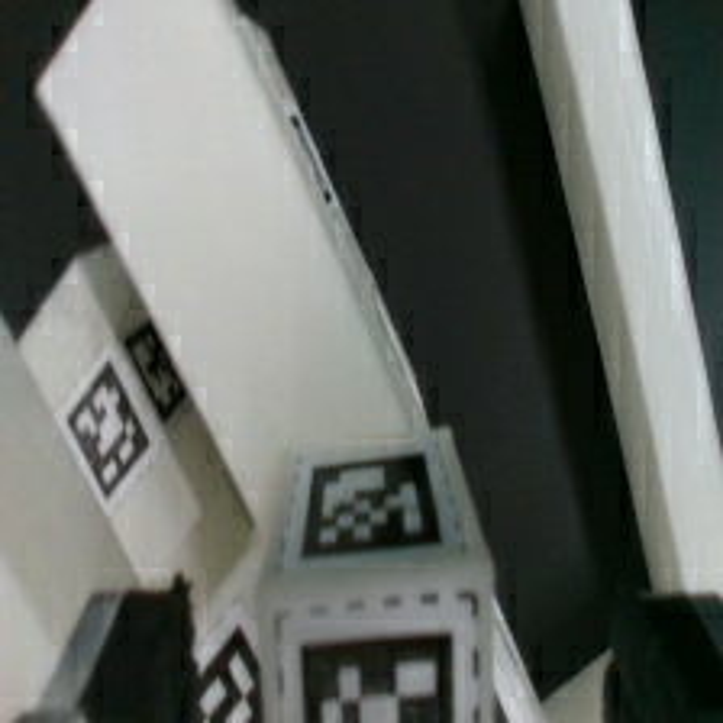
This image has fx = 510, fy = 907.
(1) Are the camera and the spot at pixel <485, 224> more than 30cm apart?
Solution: no
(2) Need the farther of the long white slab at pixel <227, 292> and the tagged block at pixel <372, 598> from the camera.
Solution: The long white slab is the farther one.
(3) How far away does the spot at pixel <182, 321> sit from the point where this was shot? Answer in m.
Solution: It's roughly 0.094m from the lens.
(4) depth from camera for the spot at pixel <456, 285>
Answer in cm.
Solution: The camera is 19.7cm from the spot at pixel <456, 285>.
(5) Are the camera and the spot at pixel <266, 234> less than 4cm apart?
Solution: no
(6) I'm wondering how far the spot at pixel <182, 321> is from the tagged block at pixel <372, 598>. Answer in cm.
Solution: I get 5.0cm.
